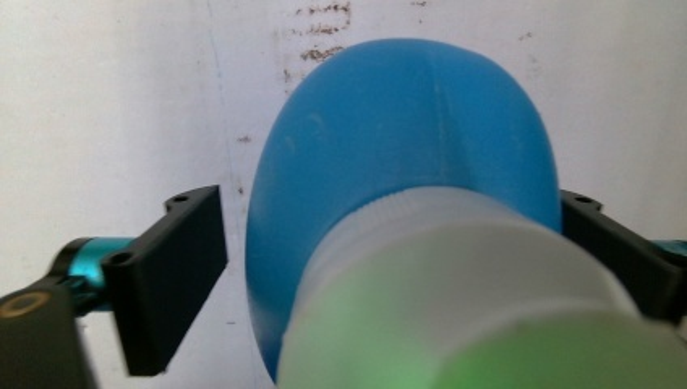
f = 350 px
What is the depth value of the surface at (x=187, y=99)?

208 mm

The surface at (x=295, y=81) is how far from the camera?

207 mm

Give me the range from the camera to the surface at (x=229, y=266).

233 mm

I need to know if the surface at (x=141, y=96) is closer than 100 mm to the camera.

Nope

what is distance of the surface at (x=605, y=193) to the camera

226 mm

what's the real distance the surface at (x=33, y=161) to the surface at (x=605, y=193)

361 mm

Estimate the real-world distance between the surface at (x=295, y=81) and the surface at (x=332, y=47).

29 mm

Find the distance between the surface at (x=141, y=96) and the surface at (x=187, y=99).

27 mm

